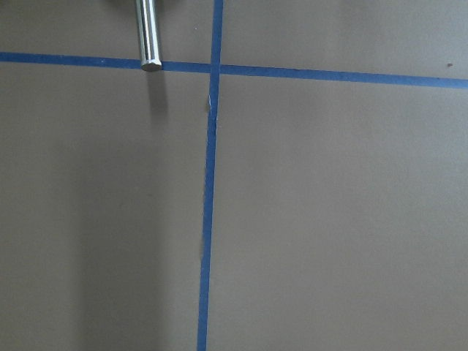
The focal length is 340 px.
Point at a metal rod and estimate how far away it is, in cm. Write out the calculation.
Pixel: (145, 54)
Opposite edges: (139, 36), (157, 34)
Apparent size = sqrt((157 - 139)**2 + (36 - 34)**2) = 18 px
Real size ~ 1.6 cm
Distance = focal length * real size / apparent size = 340 * 1.6 / 18 = 30.2 cm
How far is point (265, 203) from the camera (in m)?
0.366
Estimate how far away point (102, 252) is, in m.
0.359
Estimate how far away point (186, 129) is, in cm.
36.1
